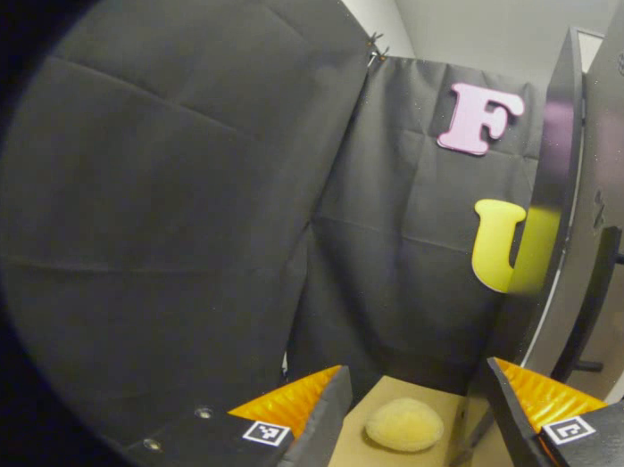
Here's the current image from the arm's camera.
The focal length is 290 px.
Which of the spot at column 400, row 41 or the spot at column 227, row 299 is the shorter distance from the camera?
the spot at column 227, row 299
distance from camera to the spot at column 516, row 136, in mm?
776 millimeters
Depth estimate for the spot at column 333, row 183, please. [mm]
980 millimeters
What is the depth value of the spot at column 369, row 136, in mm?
982 millimeters
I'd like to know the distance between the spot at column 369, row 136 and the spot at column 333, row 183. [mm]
241 millimeters
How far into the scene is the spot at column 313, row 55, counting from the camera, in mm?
798 millimeters
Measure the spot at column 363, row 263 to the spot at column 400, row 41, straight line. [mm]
2554 millimeters
